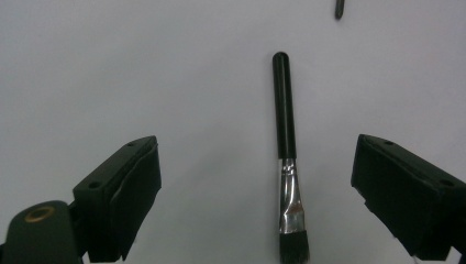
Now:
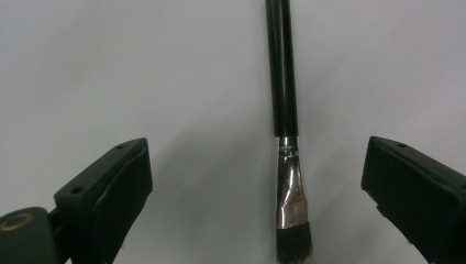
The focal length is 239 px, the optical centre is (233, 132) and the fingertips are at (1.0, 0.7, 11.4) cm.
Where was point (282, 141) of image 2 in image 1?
[284, 162]
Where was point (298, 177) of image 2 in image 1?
[297, 191]
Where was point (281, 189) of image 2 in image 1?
[284, 200]
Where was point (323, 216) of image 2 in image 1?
[318, 227]
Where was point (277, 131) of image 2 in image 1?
[280, 154]
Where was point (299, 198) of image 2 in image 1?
[298, 208]
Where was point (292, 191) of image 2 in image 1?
[293, 202]
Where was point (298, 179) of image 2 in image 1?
[297, 193]
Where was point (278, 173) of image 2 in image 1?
[281, 187]
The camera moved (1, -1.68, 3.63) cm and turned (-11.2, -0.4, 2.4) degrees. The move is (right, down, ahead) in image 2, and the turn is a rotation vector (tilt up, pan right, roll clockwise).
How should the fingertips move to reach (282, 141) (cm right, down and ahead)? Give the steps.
Match in image 1: (284, 162)
Lens distortion: small
With the camera's turn undone = (284, 162) rotated by (11.2, 0.4, -2.4) degrees = (286, 113)
Disparity in y = 113 - 141 = -28 px
Pixels from centre = 113 - 132 = -19 px
Depth = (focal length × move down - pixels from centre × move ahead) / disparity = (239 × (-1.68) - (-19) × 3.63) / (-28) = (-401.52 - (-68.97)) / (-28) = -332.55 / (-28) = 11.9 cm
Right of the camera = (x - centre x) × depth / focal length = (282 - 233) × 11.9 / 239 = 2.4 cm
Down from the camera = (y - centre y) × depth / focal length = (141 - 132) × 11.9 / 239 = 0.4 cm
Offset = (right, down, depth) - fingertips = (2.4, 0.4, 11.9) - (1.0, 0.7, 11.4) = (1.4, -0.3, 0.5) cm
Between the fingers? maybe
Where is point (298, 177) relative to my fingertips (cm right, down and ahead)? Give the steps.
Match in image 1: (297, 191)
Lens distortion: small
With the camera's turn undone = (297, 191) rotated by (11.2, 0.4, -2.4) degrees = (298, 141)
Disparity in y = 141 - 177 = -36 px
Pixels from centre = 141 - 132 = 9 px
Depth = (focal length × move down - pixels from centre × move ahead) / disparity = (239 × (-1.68) - 9 × 3.63) / (-36) = (-401.52 - 32.67) / (-36) = -434.19 / (-36) = 12.1 cm
Right of the camera = (x - centre x) × depth / focal length = (298 - 233) × 12.1 / 239 = 3.3 cm
Down from the camera = (y - centre y) × depth / focal length = (177 - 132) × 12.1 / 239 = 2.3 cm
Offset = (right, down, depth) - fingertips = (3.3, 2.3, 12.1) - (1.0, 0.7, 11.4) = (2.3, 1.6, 0.7) cm
Between the fingers? maybe
